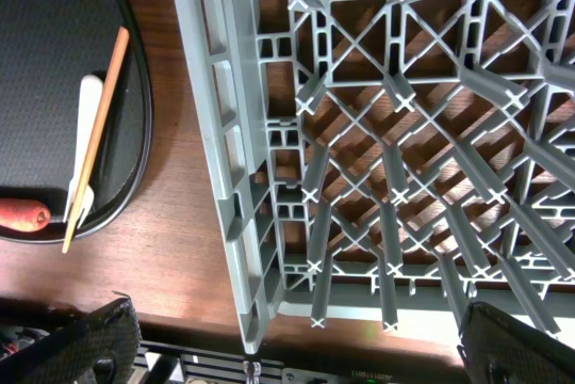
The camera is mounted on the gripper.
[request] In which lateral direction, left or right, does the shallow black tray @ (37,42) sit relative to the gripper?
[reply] Left
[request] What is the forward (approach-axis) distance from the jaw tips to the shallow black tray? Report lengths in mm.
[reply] 241 mm
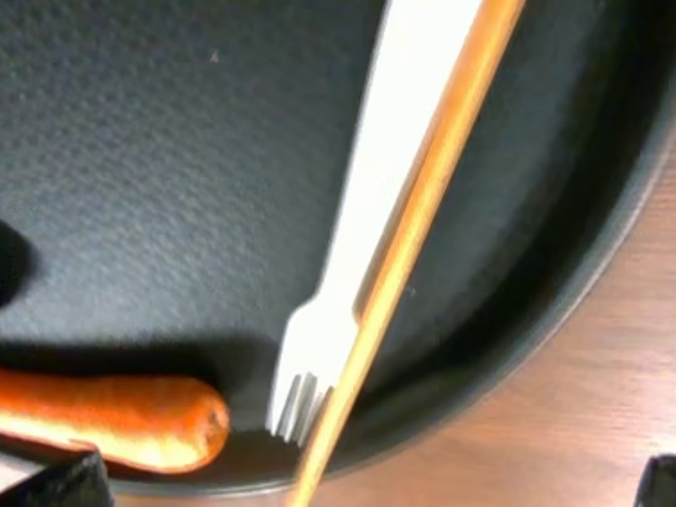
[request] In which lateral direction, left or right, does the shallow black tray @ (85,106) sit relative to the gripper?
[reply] Left
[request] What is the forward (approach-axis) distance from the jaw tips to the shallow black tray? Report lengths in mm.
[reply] 109 mm
